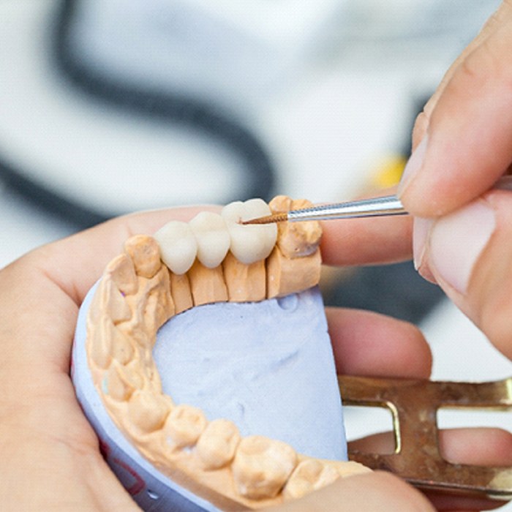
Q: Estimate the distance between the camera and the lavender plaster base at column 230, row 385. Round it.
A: 25cm.
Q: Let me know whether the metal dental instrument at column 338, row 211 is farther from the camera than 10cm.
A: Yes.
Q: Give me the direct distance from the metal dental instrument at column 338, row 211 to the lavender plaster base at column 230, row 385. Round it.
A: 4cm.
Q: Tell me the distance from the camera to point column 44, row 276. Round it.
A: 28cm.
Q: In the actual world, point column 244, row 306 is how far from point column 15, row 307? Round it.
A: 5cm.
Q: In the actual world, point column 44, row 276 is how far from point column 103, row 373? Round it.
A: 5cm.
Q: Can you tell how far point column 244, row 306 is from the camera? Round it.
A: 27cm.
